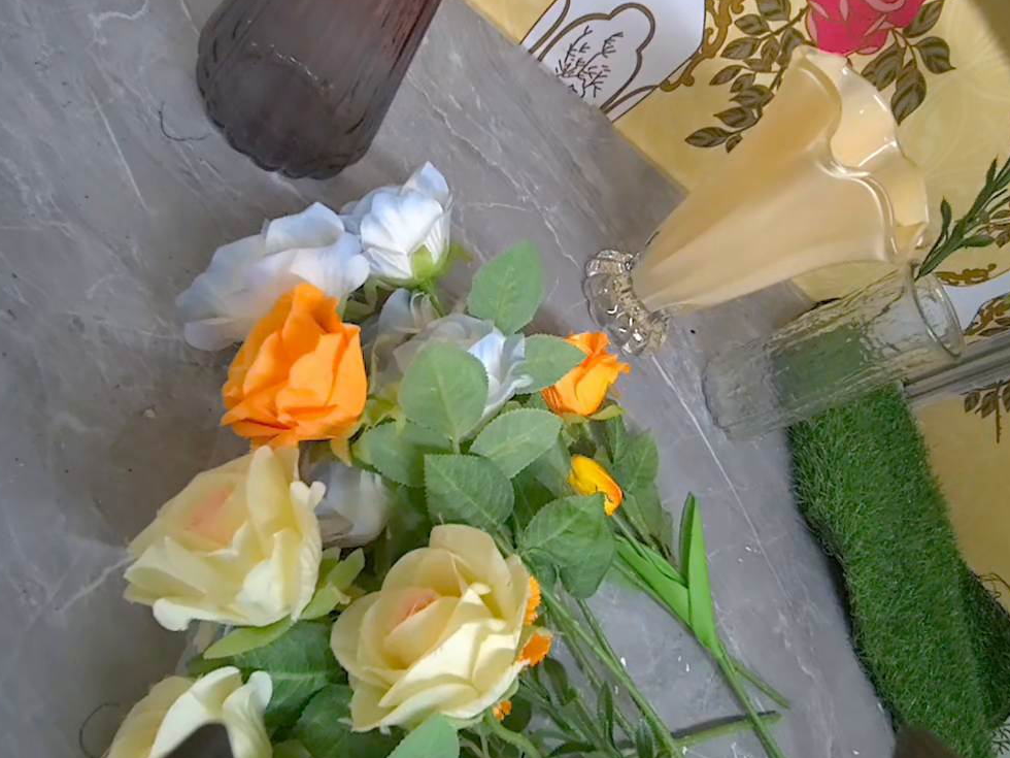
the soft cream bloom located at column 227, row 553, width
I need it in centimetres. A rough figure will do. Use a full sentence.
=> For the soft cream bloom located at column 227, row 553, the width is 7 centimetres.
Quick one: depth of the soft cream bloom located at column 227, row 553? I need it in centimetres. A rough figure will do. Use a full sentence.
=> The soft cream bloom located at column 227, row 553 is at a depth of 24 centimetres.
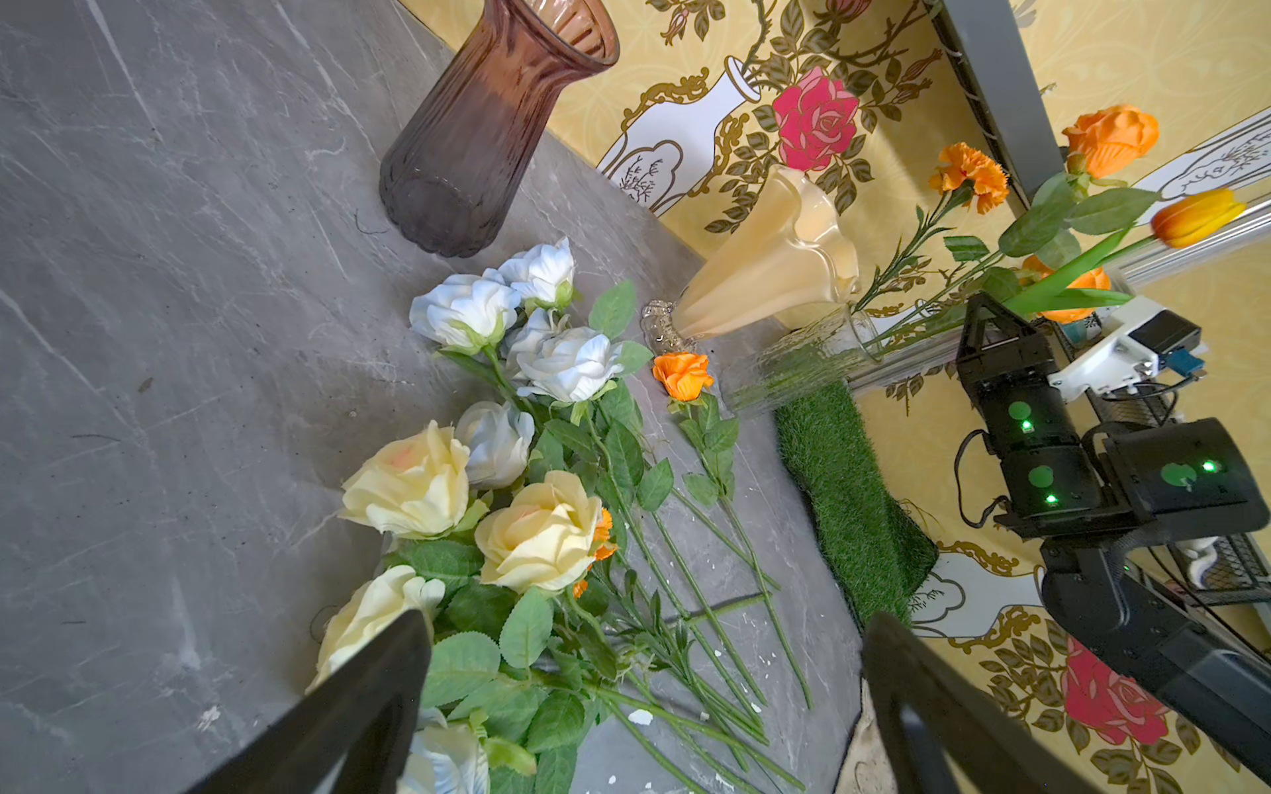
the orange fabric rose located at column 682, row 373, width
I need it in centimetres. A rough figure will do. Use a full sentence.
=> For the orange fabric rose located at column 682, row 373, the width is 6 centimetres.
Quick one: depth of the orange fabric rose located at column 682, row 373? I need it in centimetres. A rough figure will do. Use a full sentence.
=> The orange fabric rose located at column 682, row 373 is at a depth of 53 centimetres.
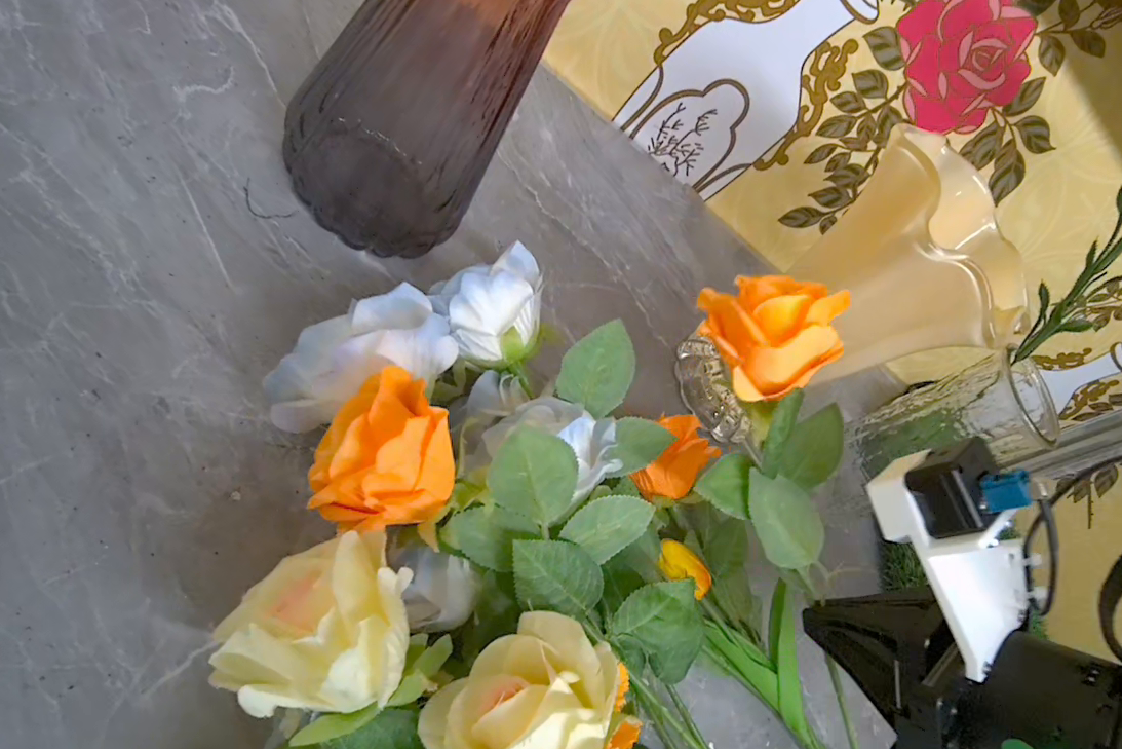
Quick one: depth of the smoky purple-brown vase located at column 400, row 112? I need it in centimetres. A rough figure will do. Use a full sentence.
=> The smoky purple-brown vase located at column 400, row 112 is at a depth of 33 centimetres.
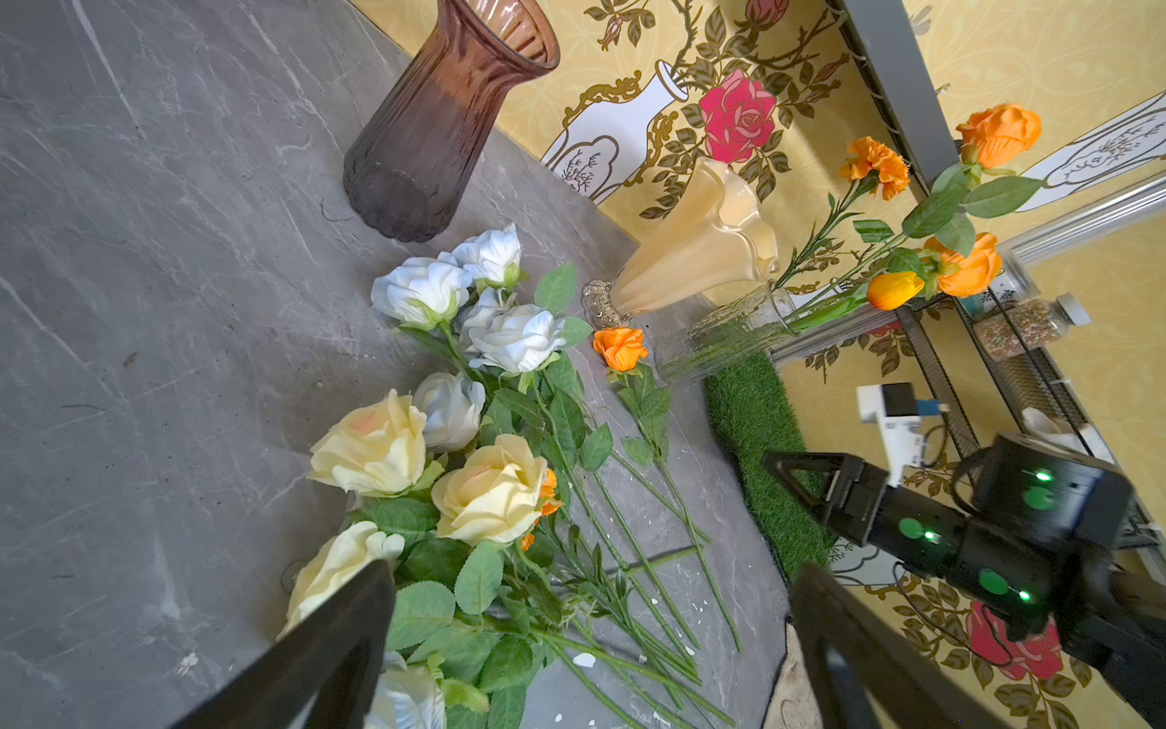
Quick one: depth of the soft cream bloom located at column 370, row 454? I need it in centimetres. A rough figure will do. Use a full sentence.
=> The soft cream bloom located at column 370, row 454 is at a depth of 24 centimetres.
